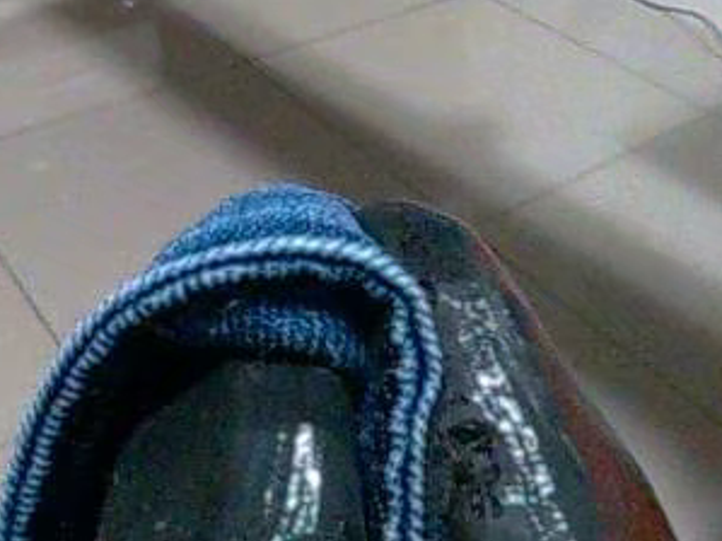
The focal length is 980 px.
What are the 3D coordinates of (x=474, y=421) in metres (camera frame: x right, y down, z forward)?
(0.007, 0.009, 0.062)

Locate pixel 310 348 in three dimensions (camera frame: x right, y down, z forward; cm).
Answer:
(-0.3, 0.5, 6.4)

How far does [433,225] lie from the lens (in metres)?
0.073

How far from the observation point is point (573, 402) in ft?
0.221

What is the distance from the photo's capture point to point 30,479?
68 mm

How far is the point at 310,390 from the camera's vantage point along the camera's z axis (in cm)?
6.3

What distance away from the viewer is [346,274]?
0.063 m

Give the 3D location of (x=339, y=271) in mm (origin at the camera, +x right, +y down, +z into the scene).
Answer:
(-2, 0, 63)

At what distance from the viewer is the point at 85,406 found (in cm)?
6.4

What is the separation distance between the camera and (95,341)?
0.064 meters

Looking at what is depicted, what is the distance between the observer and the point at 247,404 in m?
0.062

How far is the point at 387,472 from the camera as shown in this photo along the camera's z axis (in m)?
0.060
